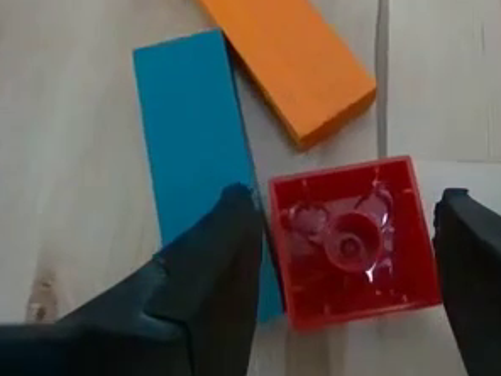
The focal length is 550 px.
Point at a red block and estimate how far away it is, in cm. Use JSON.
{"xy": [349, 224], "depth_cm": 11.2}
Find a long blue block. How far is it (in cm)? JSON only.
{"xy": [190, 112], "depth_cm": 13.5}
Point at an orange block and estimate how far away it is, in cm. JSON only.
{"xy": [319, 87], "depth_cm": 13.6}
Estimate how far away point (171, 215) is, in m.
0.127
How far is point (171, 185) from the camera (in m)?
0.129
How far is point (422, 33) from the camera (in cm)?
15.5
